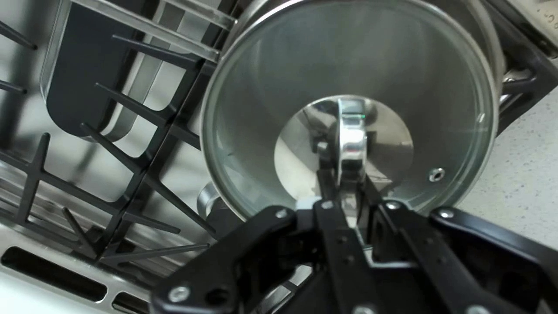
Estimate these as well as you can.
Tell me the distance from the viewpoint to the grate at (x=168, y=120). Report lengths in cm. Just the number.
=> 33.2
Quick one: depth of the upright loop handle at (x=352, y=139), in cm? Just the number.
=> 15.5
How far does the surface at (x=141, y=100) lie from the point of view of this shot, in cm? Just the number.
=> 38.4
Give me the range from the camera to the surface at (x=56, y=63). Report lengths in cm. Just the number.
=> 35.1
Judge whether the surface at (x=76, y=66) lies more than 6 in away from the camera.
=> yes
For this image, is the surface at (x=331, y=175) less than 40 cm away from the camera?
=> yes
